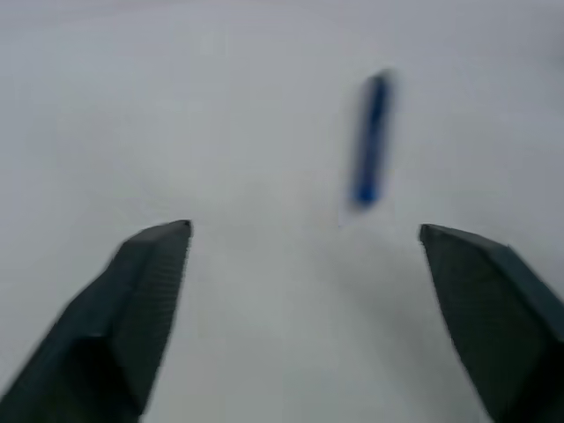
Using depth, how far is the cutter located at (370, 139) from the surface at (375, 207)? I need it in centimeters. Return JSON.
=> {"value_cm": 5.1}
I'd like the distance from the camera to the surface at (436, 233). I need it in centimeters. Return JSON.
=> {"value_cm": 9.2}
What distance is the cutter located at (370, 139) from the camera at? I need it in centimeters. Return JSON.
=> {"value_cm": 20.7}
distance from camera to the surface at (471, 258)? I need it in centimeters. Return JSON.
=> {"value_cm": 7.6}
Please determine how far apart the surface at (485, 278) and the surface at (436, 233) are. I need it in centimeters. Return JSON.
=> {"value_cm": 2.3}
